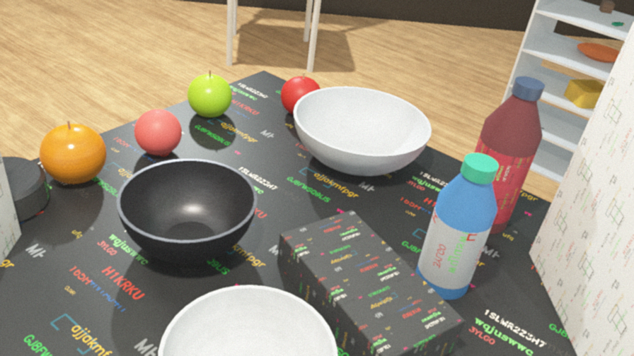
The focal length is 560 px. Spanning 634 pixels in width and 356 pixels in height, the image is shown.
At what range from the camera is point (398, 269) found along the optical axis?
0.517 metres

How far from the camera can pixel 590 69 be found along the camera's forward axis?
1889 mm

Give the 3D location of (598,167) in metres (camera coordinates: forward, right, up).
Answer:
(0.502, 0.254, 0.009)

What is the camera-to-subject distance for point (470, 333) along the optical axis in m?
0.518

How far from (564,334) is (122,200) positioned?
443 mm

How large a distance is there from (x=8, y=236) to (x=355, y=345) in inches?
13.48

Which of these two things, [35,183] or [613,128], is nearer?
[613,128]

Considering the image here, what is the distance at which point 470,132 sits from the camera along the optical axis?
91.85 inches

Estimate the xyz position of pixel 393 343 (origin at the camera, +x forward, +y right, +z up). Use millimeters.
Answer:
(446, 62, -133)

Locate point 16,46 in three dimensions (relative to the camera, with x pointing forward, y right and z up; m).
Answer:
(2.504, -1.352, 0.591)

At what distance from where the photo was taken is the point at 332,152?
64.9 cm

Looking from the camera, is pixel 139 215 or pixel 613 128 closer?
pixel 613 128

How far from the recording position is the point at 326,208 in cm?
64.6

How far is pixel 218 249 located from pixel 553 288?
336 mm

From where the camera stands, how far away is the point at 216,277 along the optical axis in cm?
53.9

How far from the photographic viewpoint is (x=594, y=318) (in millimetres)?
488

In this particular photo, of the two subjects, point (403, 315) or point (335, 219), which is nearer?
point (403, 315)

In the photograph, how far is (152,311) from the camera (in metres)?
0.497

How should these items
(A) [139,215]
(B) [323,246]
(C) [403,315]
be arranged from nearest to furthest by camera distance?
(C) [403,315], (B) [323,246], (A) [139,215]

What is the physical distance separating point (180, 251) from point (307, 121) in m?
0.308

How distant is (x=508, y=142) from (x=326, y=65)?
7.285ft

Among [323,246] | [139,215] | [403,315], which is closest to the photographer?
[403,315]

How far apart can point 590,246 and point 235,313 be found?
323 mm
